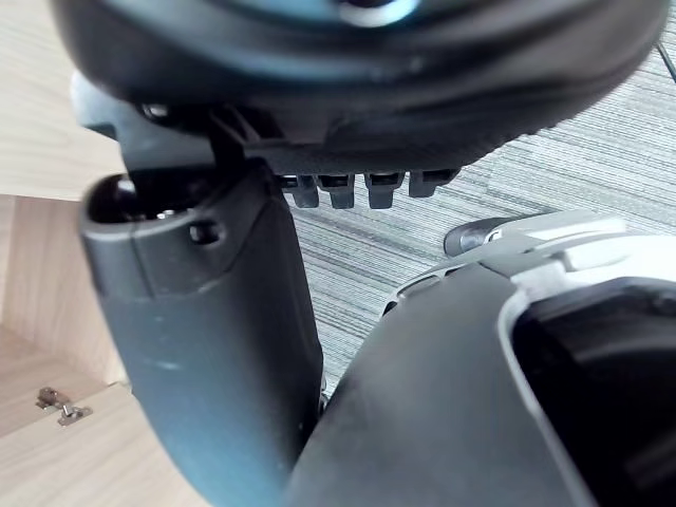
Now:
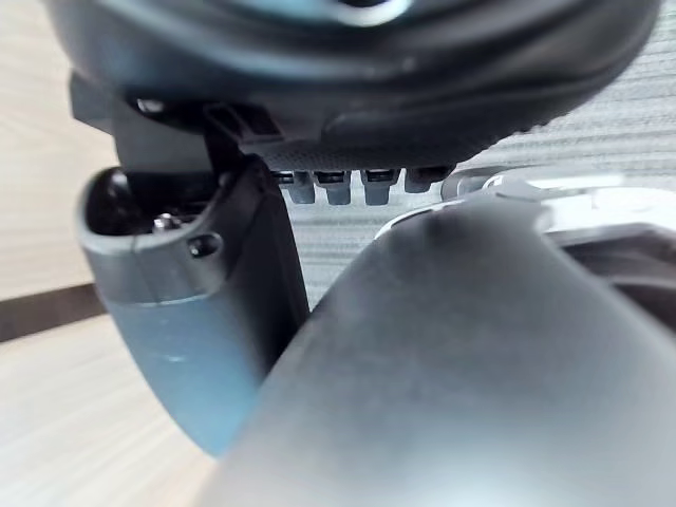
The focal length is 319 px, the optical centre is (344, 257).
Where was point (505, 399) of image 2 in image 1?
out of view
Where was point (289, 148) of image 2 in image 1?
on the gripper
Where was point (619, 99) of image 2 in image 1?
[630, 213]
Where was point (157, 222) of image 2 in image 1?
on the gripper
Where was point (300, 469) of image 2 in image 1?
out of view
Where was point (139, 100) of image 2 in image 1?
on the gripper
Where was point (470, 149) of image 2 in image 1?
on the gripper
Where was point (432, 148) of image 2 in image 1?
on the gripper
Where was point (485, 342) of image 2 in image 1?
out of view
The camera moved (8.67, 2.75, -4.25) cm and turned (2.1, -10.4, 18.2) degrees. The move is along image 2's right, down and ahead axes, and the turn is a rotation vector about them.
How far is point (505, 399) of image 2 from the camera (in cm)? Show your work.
In image 1: out of view, so can't triangulate
Estimated depth ~ 5.2 cm
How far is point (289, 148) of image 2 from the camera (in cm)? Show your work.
In image 1: it moves with the camera, so can't triangulate
Estimated depth ~ 6.5 cm
